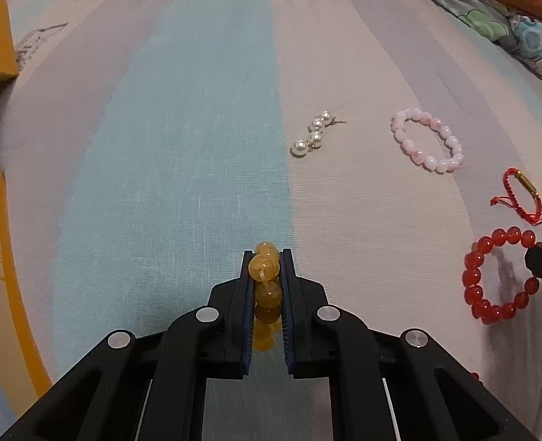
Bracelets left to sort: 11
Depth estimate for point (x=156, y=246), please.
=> around 15.5 cm
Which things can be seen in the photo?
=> A pink bead bracelet, a red bead bracelet, amber-coloured beads, a hair clip with pearl-like beads, a red cord and a black gripper are in view.
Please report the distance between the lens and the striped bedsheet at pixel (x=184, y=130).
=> around 19.4 cm
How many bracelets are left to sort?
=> 11 bracelets
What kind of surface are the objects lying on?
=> They are lying on a fabric with wide pale stripes in blue, beige and greyish mauve.
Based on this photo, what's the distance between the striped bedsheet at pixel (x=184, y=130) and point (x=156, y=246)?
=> around 9.0 cm
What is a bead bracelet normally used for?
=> Wearing on the wrist as jewellery
